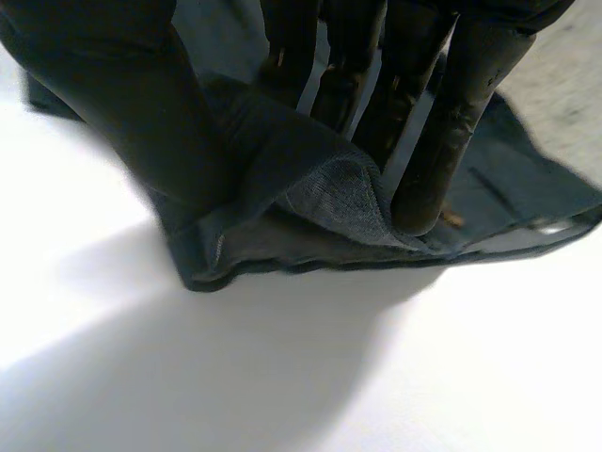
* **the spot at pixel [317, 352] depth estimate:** 6.8 inches
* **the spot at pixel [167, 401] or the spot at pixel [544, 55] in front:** the spot at pixel [167, 401]
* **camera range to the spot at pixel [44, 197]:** 7.7 inches
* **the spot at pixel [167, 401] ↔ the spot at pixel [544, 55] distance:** 26.0 inches
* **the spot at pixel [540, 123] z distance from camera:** 22.4 inches
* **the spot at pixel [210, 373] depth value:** 6.2 inches
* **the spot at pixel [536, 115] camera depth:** 22.4 inches
